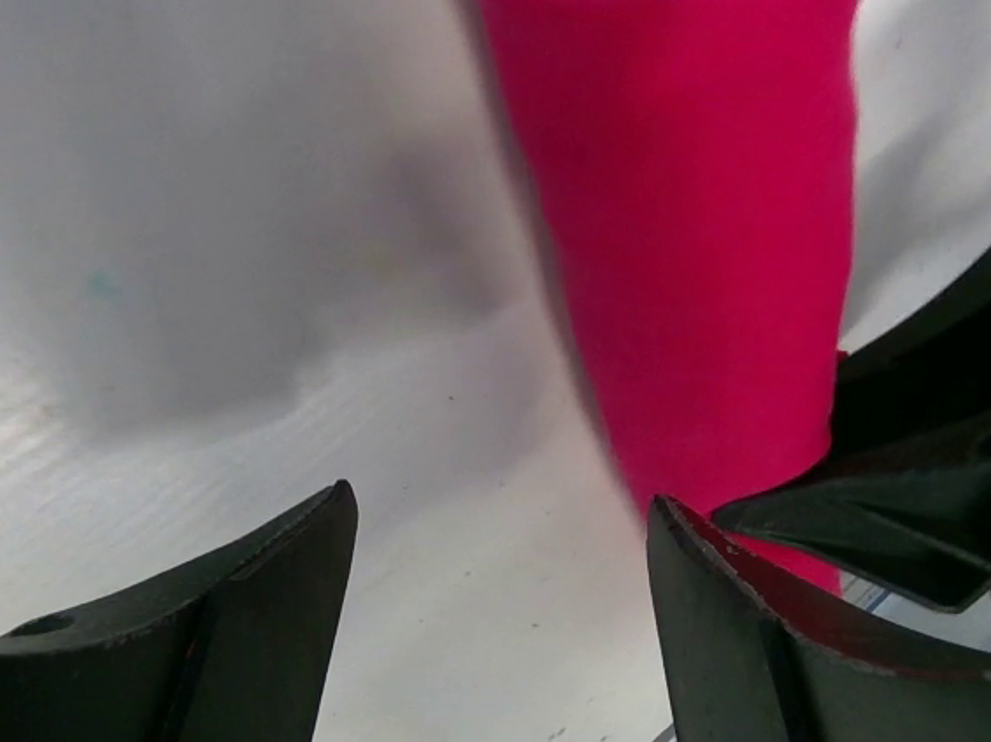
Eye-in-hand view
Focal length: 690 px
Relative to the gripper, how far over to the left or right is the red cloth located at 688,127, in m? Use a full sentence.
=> Lining my fingers up with the red cloth located at 688,127 takes a sideways move of 0.041 metres to the right.
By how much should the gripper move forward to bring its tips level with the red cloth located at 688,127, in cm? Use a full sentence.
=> Measured along the approach axis, the fingertips are short of the red cloth located at 688,127 by 6.7 centimetres.
